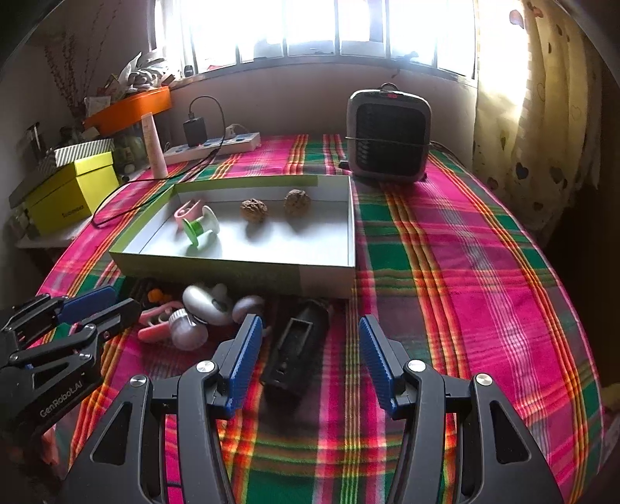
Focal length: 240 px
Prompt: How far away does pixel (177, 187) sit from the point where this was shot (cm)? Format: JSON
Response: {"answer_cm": 28.9}

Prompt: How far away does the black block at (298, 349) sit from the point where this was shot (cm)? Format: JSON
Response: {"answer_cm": 13.2}

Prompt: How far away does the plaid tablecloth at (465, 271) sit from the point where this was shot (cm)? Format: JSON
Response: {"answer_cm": 19.3}

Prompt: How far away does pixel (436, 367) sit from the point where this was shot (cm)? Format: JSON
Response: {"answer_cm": 13.4}

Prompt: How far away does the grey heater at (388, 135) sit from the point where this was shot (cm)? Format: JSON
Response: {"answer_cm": 27.3}

